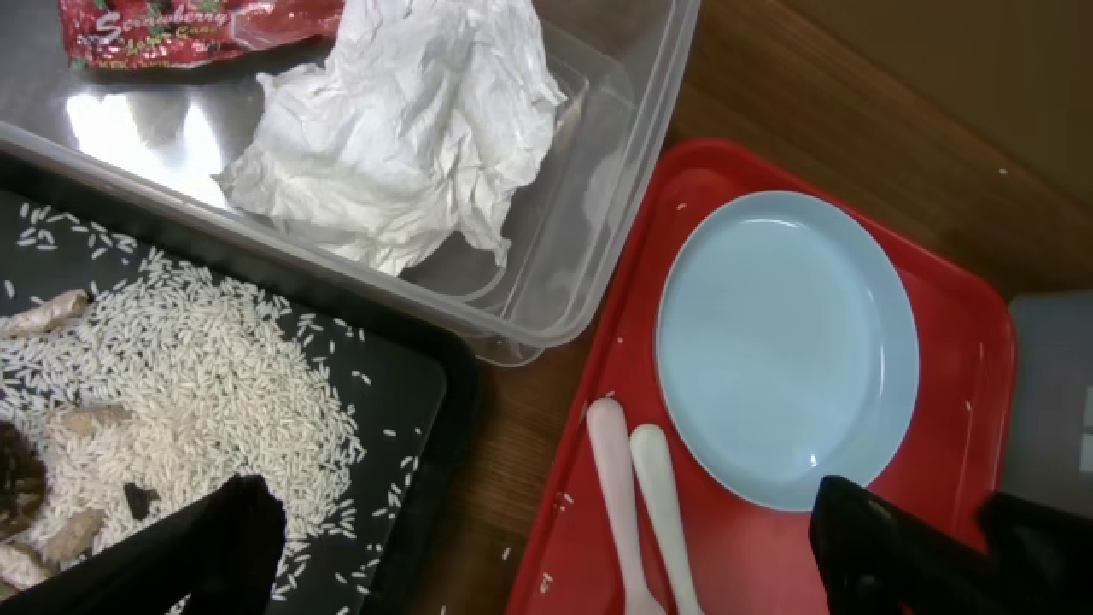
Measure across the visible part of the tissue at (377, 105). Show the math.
Real span ≈ 12.7 cm
Edge pixels: (289, 71), (539, 169)
Span in pixels = sqrt((539 - 289)^2 + (169 - 71)^2) = 269 px
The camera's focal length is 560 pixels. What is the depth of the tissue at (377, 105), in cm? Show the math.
Depth = focal length * real span / span in pixels = 560 * 12.7 / 269 = 26.4 cm
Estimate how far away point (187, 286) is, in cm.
25.1
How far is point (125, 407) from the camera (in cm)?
23.7
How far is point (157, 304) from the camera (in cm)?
24.7
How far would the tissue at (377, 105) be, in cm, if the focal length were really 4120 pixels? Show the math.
Depth = focal length * real span / span in pixels = 4120 * 12.7 / 269 = 194.5 cm
